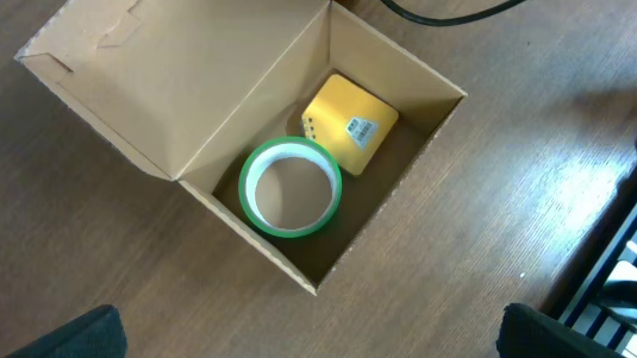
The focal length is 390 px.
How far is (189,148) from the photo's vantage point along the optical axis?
289 mm

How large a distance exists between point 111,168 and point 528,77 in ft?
1.451

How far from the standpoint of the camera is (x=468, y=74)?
1.341 feet

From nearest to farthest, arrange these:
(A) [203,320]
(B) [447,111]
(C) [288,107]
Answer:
(B) [447,111]
(A) [203,320]
(C) [288,107]

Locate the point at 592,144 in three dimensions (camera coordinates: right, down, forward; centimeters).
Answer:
(28.0, -3.5, 39.4)

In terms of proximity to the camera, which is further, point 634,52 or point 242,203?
point 634,52

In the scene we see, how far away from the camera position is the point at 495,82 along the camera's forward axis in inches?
16.02

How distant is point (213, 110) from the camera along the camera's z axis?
295 millimetres

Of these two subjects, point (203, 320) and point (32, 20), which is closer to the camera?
point (203, 320)

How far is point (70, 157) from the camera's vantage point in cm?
39.3

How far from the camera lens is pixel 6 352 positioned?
35.6 centimetres

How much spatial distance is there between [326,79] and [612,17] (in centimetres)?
31.9

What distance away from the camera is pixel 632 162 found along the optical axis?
0.390 meters

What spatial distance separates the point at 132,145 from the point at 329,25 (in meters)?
0.194

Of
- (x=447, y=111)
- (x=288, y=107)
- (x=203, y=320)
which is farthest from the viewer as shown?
(x=288, y=107)

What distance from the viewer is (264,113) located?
360 millimetres

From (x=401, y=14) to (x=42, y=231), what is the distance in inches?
16.71

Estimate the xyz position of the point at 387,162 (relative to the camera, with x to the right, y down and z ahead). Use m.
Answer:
(0.069, -0.017, 0.389)

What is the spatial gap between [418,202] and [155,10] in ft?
0.951

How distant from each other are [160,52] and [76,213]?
19.4cm

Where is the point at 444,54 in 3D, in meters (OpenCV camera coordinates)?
(0.134, -0.133, 0.413)

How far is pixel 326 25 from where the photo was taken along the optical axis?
0.342 m

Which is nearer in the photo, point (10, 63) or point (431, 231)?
point (431, 231)
